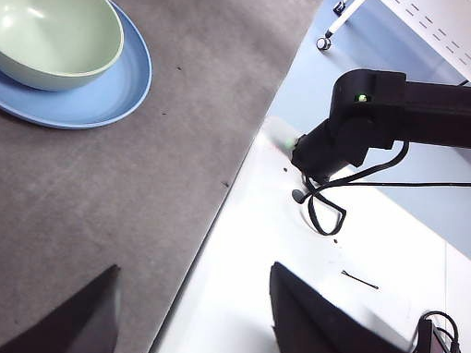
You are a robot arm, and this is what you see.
How should the jaws travel relative to themselves to get to the bowl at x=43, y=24? I need it in cm. Reply in plain English.
Answer:
The fingertips will meet the bowl after a gripper-frame move of 16.4 cm to the left, 6.4 cm up and 37.0 cm forward.
Distance of the blue plate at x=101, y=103 from the gripper fingertips? I need it in cm. Reply in plain English.
Answer:
Straight-line range from the fingertips to the blue plate: 34.8 cm.
